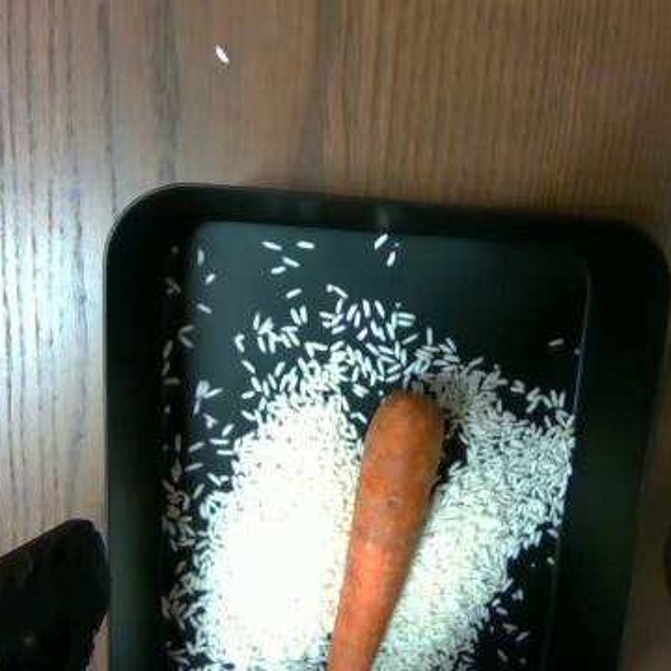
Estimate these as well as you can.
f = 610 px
Answer right or left: which side of the black tray seen at (136, 373) is the gripper on in the image?
=> right
In this photo, which way must the carrot travel vertically to reach the black tray seen at (136, 373): up or down?
=> up
left or right: which way does the carrot go to reach the black tray seen at (136, 373)?
=> left
